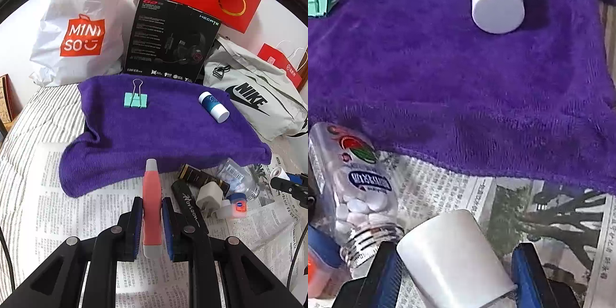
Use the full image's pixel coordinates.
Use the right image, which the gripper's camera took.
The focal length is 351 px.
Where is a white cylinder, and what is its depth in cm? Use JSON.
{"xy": [456, 265], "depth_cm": 10.1}
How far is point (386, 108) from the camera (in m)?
0.168
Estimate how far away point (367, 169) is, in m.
0.167
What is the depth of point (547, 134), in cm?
15.1
